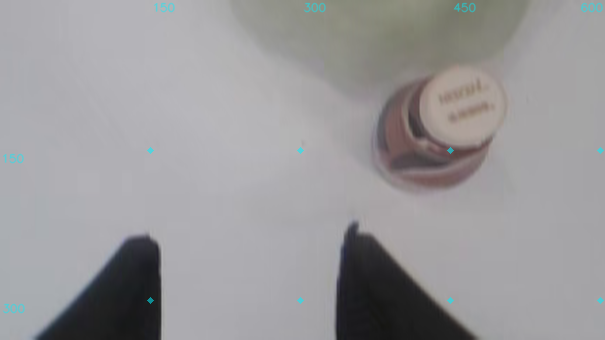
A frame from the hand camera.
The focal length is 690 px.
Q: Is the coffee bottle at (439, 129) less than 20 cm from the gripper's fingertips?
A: Yes.
